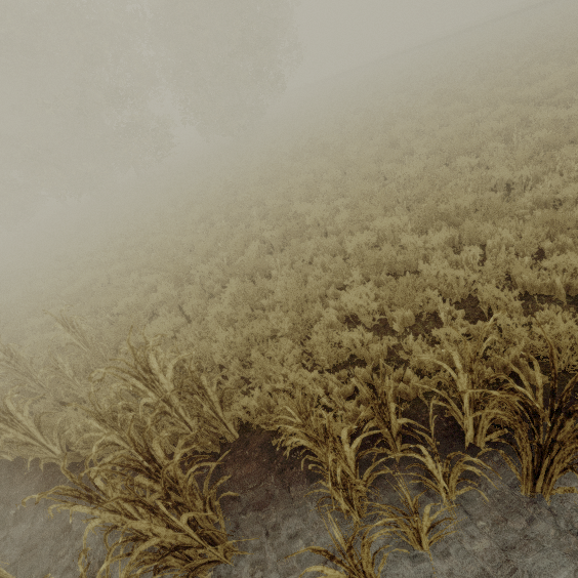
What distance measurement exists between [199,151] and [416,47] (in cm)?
2484

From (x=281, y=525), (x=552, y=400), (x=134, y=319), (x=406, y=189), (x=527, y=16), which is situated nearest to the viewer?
(x=552, y=400)

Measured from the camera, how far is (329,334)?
16.8 ft

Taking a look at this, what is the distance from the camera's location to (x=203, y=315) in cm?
697

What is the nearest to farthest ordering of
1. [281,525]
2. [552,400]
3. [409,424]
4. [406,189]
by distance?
[552,400]
[281,525]
[409,424]
[406,189]

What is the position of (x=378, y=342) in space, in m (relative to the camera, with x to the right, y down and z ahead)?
(1.31, 0.78, 4.87)

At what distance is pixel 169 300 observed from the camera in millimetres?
8070

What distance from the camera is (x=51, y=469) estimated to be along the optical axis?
5331 mm

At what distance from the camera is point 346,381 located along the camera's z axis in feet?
15.5

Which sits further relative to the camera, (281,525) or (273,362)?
(273,362)

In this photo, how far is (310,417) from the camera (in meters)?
3.39

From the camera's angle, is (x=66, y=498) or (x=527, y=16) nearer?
(x=66, y=498)

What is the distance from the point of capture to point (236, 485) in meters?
4.12

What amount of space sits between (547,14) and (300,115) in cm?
1871

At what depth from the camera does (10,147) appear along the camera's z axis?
21.1 metres

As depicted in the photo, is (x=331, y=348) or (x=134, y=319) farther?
(x=134, y=319)

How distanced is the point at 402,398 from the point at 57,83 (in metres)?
28.8

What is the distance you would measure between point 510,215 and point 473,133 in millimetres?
5104

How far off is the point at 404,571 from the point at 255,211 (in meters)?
9.69

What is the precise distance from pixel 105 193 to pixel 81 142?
5731 mm

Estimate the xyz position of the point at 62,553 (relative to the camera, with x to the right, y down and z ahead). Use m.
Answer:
(-2.86, 3.33, 4.21)

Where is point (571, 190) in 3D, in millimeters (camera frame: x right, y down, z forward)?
(4950, -1744, 5776)

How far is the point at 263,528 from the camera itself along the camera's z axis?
3.66 meters
